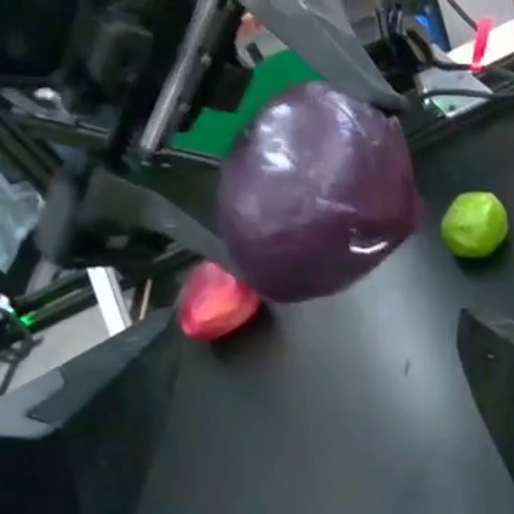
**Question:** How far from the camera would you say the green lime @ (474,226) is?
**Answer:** Estimated at 0.338 m.

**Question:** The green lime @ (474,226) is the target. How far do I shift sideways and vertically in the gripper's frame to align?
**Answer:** Shift 0.124 m right and 0.045 m down.

